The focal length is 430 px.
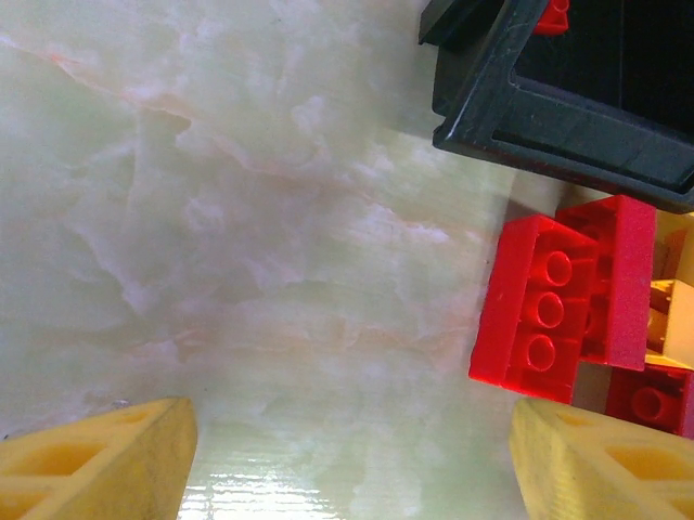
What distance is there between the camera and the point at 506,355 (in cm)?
14.6

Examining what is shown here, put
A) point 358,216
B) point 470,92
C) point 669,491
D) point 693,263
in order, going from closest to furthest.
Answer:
point 669,491, point 470,92, point 358,216, point 693,263

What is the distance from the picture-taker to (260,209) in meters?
0.14

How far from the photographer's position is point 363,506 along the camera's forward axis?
0.483 ft

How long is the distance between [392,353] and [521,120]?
91mm

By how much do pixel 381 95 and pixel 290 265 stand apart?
0.08 meters

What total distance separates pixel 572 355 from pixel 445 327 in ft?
0.15

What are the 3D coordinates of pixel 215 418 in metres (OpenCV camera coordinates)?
(-0.042, 0.050, 0.134)

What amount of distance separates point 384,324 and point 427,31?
112 mm

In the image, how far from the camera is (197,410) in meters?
0.13

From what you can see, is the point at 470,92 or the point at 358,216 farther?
the point at 358,216

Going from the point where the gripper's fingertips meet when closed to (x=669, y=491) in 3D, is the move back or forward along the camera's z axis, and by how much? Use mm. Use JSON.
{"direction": "back", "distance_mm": 37}

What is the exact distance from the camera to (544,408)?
0.270 feet

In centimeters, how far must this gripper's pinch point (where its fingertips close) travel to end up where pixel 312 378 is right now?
5.3

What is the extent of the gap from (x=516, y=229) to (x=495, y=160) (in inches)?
1.23

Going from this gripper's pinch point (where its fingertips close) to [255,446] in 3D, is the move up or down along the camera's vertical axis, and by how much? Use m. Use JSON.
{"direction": "down", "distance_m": 0.031}

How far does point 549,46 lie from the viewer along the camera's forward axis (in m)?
0.19

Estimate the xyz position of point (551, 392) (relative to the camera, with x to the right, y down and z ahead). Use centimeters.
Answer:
(7.3, 4.8, 15.1)

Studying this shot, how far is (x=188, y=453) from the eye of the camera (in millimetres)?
89

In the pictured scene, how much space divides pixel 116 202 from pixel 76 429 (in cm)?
7.8

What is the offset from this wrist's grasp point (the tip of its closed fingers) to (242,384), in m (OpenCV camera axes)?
(-0.035, 0.011, 0.043)

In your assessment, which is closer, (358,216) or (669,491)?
(669,491)

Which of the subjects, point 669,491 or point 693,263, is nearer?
point 669,491

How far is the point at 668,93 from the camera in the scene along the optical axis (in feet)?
0.59

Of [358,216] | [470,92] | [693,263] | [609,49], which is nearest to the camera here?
[470,92]

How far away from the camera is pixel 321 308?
5.87 inches

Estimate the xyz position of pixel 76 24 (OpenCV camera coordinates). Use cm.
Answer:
(-8.5, -7.4, 13.2)
